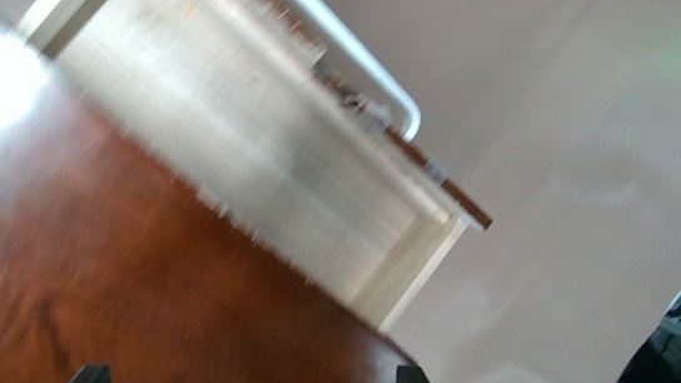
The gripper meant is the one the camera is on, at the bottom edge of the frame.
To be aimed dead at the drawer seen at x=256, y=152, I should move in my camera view up.
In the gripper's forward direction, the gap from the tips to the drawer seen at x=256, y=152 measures 21.0 cm.
